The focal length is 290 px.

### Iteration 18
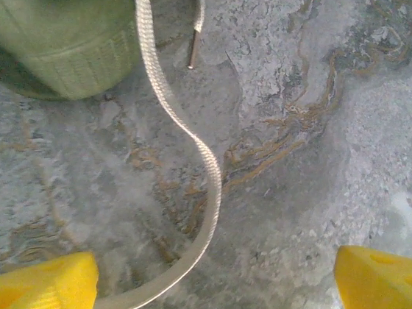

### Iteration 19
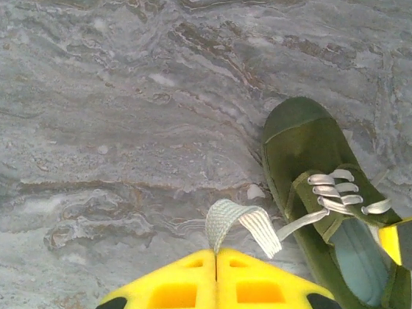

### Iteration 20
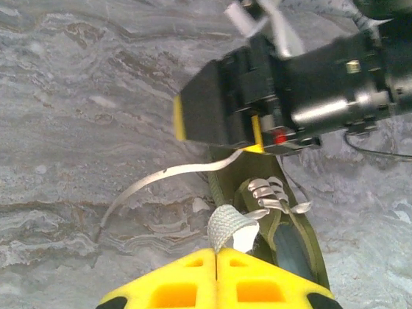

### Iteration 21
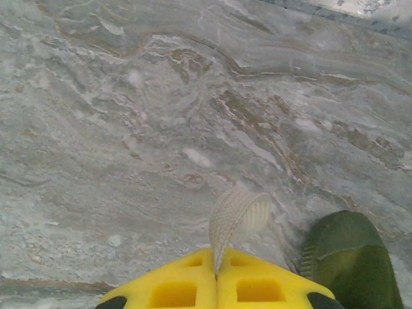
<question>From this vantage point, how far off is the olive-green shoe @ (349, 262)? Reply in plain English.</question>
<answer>The depth is 10.8 inches.</answer>
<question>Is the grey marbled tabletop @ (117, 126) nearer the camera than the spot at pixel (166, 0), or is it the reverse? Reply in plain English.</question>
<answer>Should be the grey marbled tabletop @ (117, 126).</answer>
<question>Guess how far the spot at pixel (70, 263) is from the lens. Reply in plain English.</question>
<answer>9.4 inches or so.</answer>
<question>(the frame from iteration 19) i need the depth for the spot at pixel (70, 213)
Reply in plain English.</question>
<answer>It's about 11.6 inches away.</answer>
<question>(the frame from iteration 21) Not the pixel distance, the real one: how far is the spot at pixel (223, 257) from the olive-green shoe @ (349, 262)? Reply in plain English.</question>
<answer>My estimate is 9.7 inches.</answer>
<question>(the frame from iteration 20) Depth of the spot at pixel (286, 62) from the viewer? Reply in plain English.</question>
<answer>Looks like 7.6 inches.</answer>
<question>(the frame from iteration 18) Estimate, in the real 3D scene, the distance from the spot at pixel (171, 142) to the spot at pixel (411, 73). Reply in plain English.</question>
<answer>Roughly 5.1 inches in a straight line.</answer>
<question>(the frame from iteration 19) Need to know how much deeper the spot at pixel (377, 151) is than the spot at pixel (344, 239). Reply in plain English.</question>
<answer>Roughly 3.9 inches.</answer>
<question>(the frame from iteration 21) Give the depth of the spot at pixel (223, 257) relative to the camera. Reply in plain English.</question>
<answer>Maybe 3.1 inches.</answer>
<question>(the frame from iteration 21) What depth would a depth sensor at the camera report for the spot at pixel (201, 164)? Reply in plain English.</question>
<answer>Close to 12.0 inches.</answer>
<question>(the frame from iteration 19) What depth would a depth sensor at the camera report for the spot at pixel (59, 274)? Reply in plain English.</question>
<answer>About 10.8 inches from the camera.</answer>
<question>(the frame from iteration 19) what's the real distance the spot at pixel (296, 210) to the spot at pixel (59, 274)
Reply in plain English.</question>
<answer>9.5 inches or so.</answer>
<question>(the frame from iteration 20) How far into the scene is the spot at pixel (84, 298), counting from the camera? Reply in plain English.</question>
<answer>The camera is 10.5 inches from the spot at pixel (84, 298).</answer>
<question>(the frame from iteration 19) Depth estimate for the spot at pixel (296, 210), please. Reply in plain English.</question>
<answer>I'd estimate 11.8 inches.</answer>
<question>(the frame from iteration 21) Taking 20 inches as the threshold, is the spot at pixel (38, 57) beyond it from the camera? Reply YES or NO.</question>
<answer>NO</answer>
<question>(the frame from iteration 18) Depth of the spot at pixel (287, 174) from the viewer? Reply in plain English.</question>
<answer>Somewhere near 5.0 inches.</answer>
